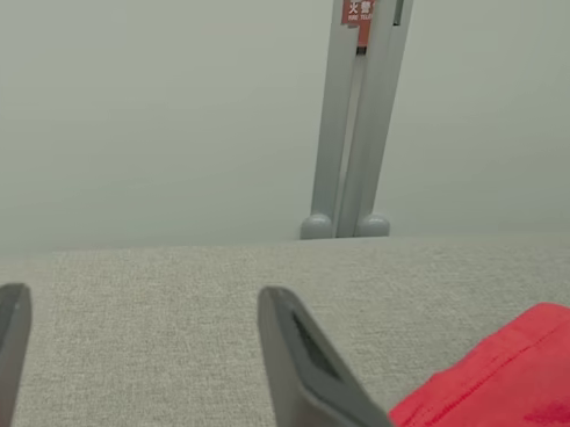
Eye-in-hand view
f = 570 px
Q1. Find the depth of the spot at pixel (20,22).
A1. 57.9 centimetres from the camera.

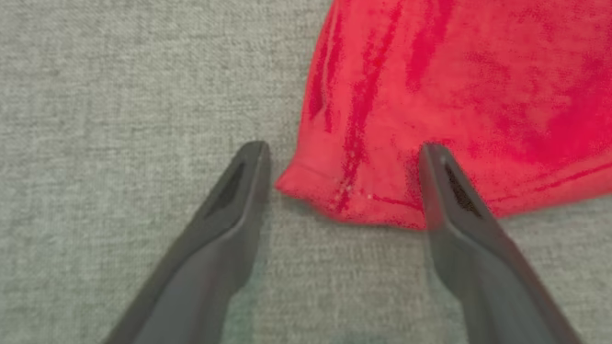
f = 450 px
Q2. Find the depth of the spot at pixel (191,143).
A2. 10.7 centimetres from the camera.

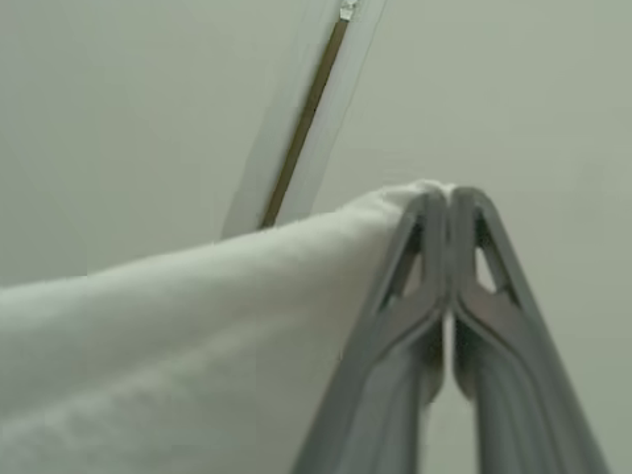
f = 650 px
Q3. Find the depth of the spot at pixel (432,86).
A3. 73.0 centimetres from the camera.

